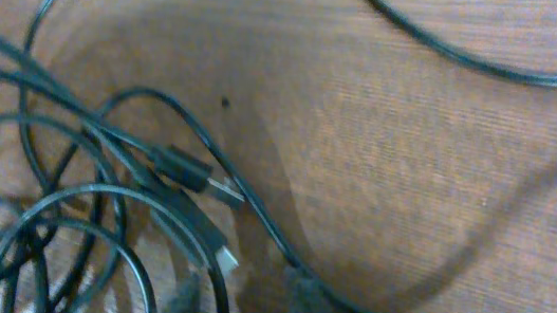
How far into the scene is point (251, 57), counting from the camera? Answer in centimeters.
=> around 14.3 centimeters
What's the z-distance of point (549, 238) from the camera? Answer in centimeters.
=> around 9.5 centimeters
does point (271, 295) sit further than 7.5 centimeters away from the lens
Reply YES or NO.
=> YES
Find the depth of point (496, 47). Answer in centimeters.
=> around 12.1 centimeters
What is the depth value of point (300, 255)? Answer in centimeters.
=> around 10.6 centimeters
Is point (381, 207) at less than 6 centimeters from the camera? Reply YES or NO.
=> NO
